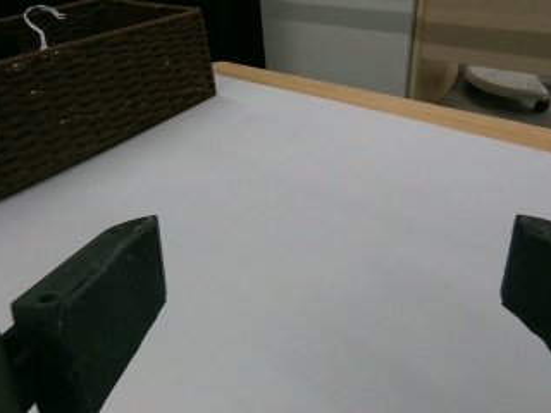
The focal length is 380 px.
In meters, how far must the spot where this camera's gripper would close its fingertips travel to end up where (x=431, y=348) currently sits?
0.16

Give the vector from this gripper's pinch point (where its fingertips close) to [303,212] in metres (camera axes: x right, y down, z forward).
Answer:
(0.010, -0.001, 0.225)

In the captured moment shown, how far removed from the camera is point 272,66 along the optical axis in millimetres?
1781

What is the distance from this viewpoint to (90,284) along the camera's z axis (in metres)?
0.07

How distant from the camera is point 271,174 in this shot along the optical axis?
1.277 feet

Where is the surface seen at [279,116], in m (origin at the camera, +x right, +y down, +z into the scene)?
(0.006, -0.119, 0.494)

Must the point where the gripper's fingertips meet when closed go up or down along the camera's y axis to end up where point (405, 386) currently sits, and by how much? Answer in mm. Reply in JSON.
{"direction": "down", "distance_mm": 96}

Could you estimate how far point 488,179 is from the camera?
1.118 ft

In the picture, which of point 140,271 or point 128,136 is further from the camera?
point 128,136

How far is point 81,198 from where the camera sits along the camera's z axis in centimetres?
39.6

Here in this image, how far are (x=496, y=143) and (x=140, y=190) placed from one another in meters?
0.38

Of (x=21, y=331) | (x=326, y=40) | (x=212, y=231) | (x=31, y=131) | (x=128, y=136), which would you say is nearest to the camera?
(x=21, y=331)

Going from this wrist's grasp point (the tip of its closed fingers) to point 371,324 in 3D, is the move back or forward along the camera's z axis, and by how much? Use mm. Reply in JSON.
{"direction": "forward", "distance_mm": 129}

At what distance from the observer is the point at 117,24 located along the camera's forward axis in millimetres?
644

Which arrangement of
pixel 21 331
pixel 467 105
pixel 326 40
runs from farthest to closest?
pixel 467 105 → pixel 326 40 → pixel 21 331

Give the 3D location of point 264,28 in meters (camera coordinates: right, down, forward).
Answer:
(-0.048, -0.809, 1.698)

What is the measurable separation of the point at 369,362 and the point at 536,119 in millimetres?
1760

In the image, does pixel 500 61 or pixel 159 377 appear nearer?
pixel 159 377

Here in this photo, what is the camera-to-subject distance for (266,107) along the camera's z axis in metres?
0.52

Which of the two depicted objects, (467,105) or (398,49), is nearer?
(398,49)

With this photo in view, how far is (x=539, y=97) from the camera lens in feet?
5.05

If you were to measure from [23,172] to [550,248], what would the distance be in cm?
46.7

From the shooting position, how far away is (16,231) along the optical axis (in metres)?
0.37

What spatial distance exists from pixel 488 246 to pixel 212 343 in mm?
215

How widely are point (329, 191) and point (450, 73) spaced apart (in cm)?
173.5

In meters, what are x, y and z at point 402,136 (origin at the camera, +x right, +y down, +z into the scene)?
(0.144, -0.079, 0.417)
